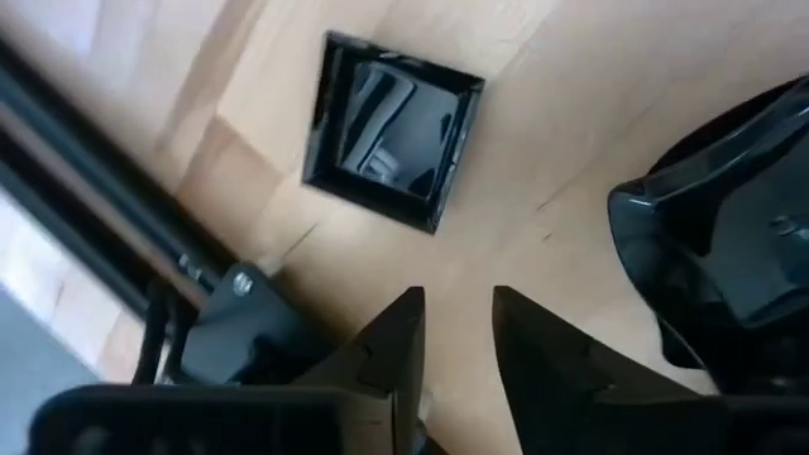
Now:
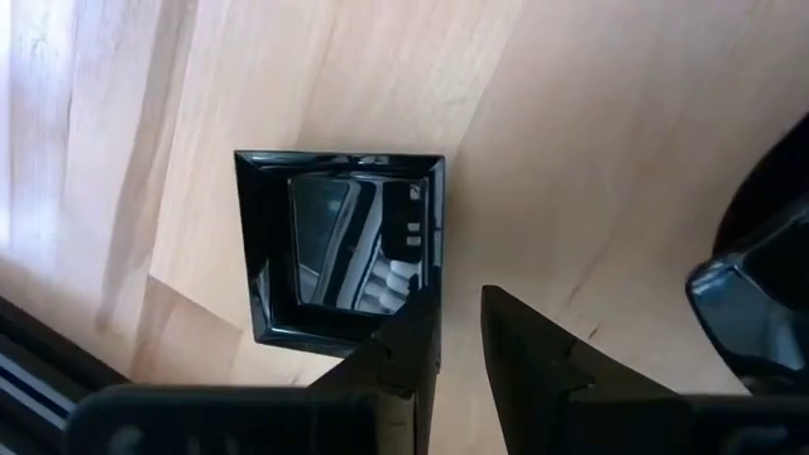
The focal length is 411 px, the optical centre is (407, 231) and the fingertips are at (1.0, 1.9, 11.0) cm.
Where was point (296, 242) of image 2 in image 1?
[348, 114]
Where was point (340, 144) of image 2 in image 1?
[406, 47]
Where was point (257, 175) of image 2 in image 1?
[338, 53]
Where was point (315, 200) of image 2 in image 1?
[372, 85]
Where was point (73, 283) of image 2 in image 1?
[143, 103]
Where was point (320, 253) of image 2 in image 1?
[359, 127]
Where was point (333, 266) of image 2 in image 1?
[376, 141]
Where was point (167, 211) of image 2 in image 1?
[246, 60]
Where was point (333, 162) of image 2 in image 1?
[396, 60]
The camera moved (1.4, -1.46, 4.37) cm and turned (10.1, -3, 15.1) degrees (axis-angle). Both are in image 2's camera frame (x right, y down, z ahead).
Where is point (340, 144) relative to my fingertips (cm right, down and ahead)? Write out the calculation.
Match in image 1: (406, 47)
Lens distortion: small
Without the rotation = (406, 47) rotated by (-10.1, 3, -15.1) degrees = (391, 131)
Shift in x = 391 − 340 = 51 px
Pixels from centre = 391 − 407 = -16 px
Depth = (focal length × move right − pixels from centre × move ahead) ÷ shift = (411 × 1.4 − (-16) × 4.37) ÷ 51 = (575.4 − (-69.92)) ÷ 51 = 645.32 ÷ 51 = 12.7 cm
Right of the camera = (x − centre x) × depth ÷ focal length = (340 − 407) × 12.7 ÷ 411 = -2.1 cm
Down from the camera = (y − centre y) × depth ÷ focal length = (144 − 231) × 12.7 ÷ 411 = -2.7 cm
From the fingertips = (right, down, depth) − fingertips = (-2.1, -2.7, 12.7) − (1.0, 1.9, 11.0) = (-3.1, -4.6, 1.7) cm
Would closing now pinch that exact spot? no
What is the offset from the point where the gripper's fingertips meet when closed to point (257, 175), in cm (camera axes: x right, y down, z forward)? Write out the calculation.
Match in image 1: (338, 53)
Lens distortion: small
Without the rotation = (338, 53) rotated by (-10.1, 3, -15.1) degrees = (331, 154)
Shift in x = 331 − 257 = 74 px
Pixels from centre = 331 − 407 = -76 px
Depth = (focal length × move right − pixels from centre × move ahead) ÷ shift = (411 × 1.4 − (-76) × 4.37) ÷ 74 = (575.4 − (-332.12)) ÷ 74 = 907.52 ÷ 74 = 12.3 cm
Right of the camera = (x − centre x) × depth ÷ focal length = (257 − 407) × 12.3 ÷ 411 = -4.5 cm
Down from the camera = (y − centre y) × depth ÷ focal length = (175 − 231) × 12.3 ÷ 411 = -1.7 cm
From the fingertips = (right, down, depth) − fingertips = (-4.5, -1.7, 12.3) − (1.0, 1.9, 11.0) = (-5.5, -3.6, 1.3) cm
Would closing now pinch that exact spot? no
